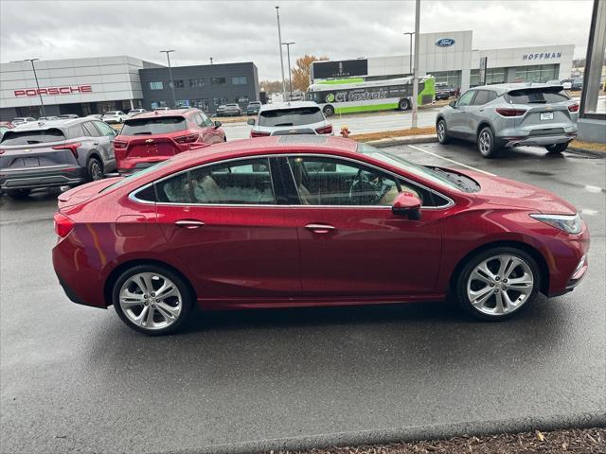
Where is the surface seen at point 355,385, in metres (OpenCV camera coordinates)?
(0.36, 1.07, 3.00)

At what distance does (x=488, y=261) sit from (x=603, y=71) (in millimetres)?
12412

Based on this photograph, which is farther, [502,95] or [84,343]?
[502,95]

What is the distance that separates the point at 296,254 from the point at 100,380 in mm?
1708

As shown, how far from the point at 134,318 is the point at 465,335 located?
2.70 meters

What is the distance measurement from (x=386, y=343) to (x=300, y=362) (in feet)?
2.30

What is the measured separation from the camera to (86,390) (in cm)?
313

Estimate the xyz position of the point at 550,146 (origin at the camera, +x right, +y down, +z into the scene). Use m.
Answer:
(6.33, -2.07, 11.30)

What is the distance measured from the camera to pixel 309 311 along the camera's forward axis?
13.3ft

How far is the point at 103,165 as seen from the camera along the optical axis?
34.2 ft

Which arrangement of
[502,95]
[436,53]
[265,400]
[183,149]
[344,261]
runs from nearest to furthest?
[265,400] < [344,261] < [183,149] < [502,95] < [436,53]

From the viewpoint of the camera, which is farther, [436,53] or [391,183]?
[436,53]

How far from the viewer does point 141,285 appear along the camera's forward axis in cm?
362

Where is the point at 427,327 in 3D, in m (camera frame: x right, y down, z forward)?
(1.03, 0.83, 3.66)

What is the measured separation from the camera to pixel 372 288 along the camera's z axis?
3.58 metres

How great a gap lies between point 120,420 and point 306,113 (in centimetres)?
759

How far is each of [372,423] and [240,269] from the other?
1.54 metres

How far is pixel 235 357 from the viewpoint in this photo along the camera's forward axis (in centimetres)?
341

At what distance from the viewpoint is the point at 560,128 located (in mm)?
10195

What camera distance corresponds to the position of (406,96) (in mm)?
36312

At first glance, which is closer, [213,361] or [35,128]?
[213,361]

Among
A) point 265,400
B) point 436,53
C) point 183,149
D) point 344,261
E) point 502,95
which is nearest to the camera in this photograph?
point 265,400

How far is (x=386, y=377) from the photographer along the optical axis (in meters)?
3.06
